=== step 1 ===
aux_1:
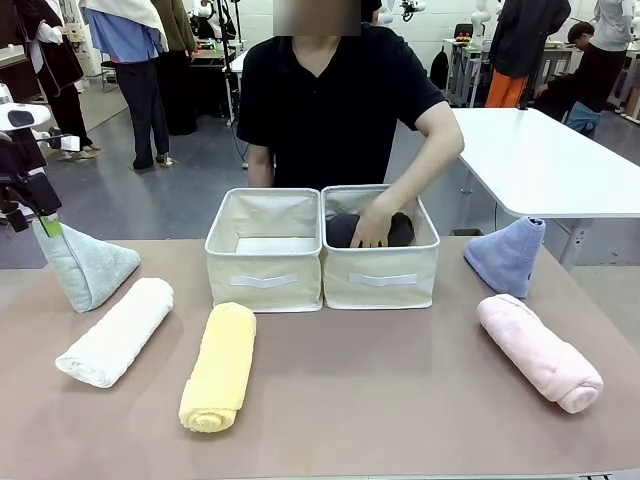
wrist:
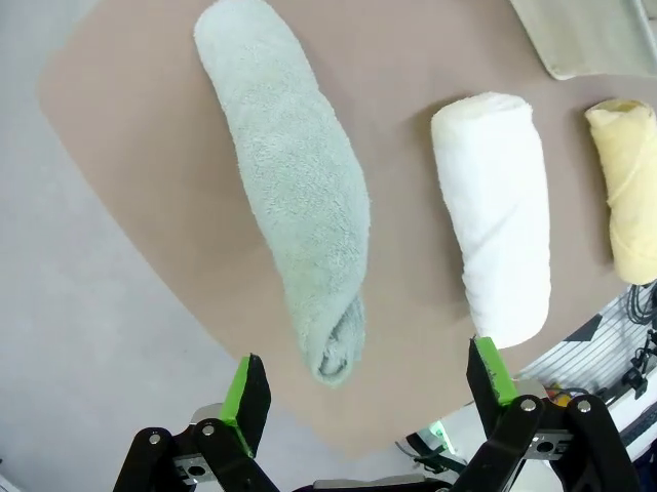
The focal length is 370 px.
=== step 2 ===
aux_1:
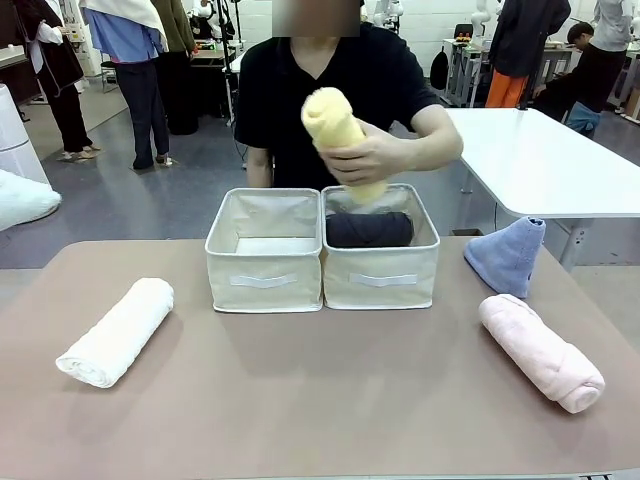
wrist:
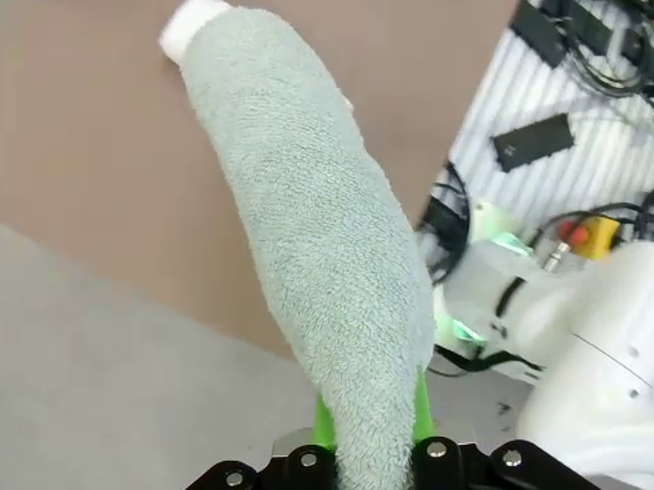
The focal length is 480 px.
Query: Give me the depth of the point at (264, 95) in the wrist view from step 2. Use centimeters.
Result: I'd estimate 17.6 centimeters.
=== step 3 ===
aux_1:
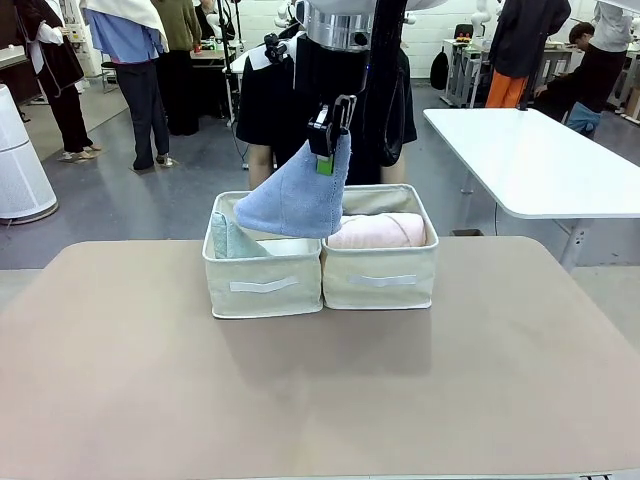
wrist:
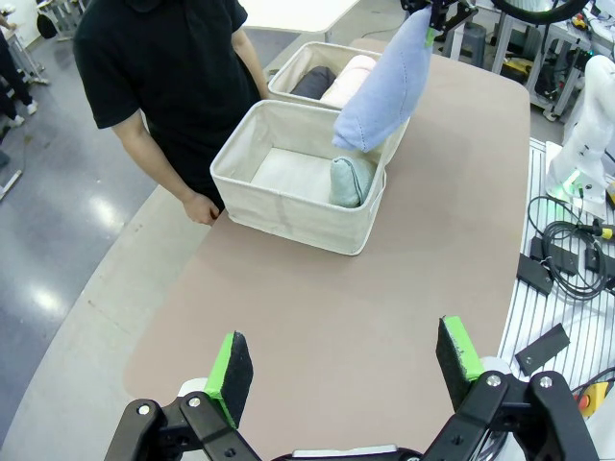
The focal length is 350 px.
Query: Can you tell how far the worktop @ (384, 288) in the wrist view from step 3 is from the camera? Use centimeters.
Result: About 59.9 centimeters.
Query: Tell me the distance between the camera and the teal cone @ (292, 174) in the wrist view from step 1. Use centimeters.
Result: Around 16.2 centimeters.
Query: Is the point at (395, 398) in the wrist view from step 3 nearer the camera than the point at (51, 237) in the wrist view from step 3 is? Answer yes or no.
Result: Yes
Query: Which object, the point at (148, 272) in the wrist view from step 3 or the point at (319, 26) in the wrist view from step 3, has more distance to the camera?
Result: The point at (148, 272) in the wrist view from step 3.
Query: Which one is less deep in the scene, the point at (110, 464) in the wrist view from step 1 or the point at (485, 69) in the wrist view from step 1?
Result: The nearer one is the point at (485, 69) in the wrist view from step 1.
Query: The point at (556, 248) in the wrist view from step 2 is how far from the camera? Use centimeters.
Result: Its depth is about 70.4 centimeters.
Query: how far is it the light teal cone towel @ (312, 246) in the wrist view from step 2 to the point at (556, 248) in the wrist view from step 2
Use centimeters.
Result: Looks like 67.1 centimeters.
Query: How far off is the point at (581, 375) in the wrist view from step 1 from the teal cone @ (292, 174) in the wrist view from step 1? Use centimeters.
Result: Best guess: 85.6 centimeters.
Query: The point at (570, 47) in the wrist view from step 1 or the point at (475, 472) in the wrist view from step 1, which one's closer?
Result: The point at (475, 472) in the wrist view from step 1 is closer.
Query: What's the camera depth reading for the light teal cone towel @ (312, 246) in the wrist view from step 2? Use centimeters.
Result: Looks like 14.1 centimeters.
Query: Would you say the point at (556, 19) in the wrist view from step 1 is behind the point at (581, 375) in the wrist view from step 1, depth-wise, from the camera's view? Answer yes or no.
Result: No
